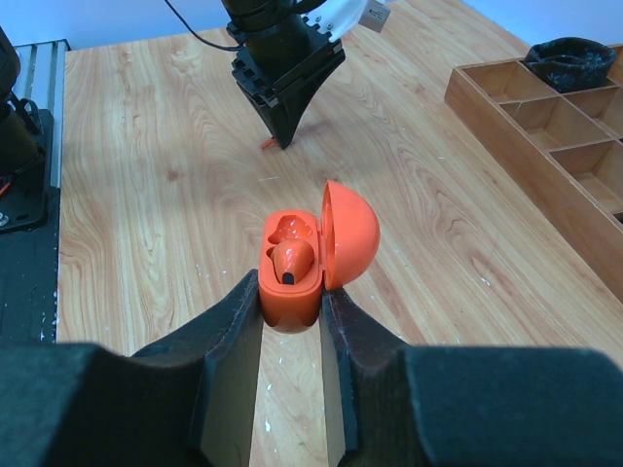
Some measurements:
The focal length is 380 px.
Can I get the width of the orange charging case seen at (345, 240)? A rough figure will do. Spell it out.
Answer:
five centimetres
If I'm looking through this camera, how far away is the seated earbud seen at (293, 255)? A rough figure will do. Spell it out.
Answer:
twelve centimetres
